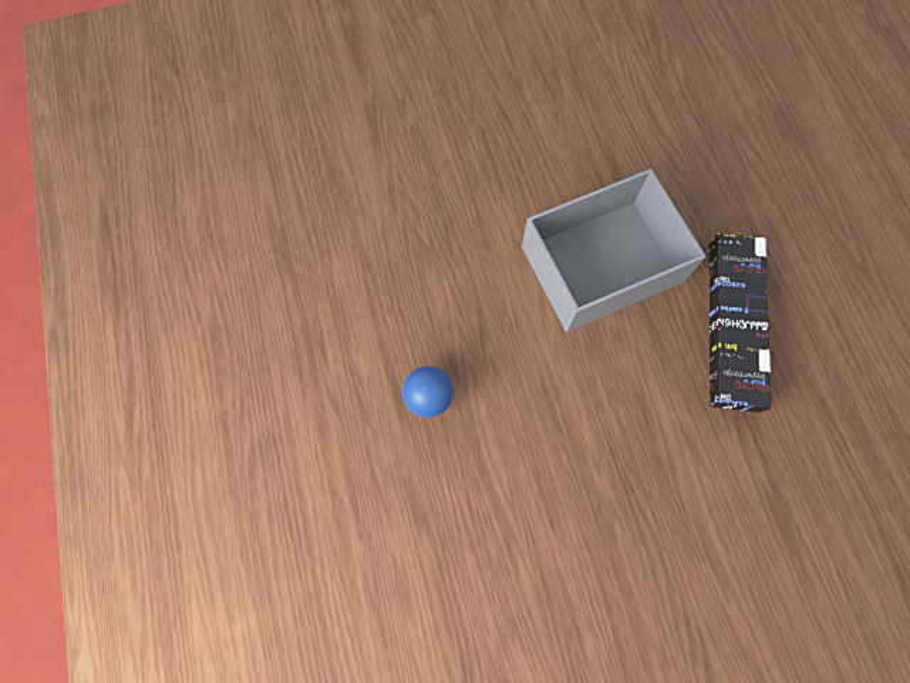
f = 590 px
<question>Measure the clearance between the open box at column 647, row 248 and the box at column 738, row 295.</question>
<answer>2.3 cm</answer>
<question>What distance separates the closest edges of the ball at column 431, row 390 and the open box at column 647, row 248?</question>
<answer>11.3 cm</answer>
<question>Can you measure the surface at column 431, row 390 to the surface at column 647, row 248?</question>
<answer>24.6 cm</answer>
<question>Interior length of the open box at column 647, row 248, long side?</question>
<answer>11.4 cm</answer>
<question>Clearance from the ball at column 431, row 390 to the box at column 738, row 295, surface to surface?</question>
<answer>21.8 cm</answer>
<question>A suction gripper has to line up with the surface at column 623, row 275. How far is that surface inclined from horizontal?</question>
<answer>0°</answer>
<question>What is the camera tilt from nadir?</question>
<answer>17°</answer>
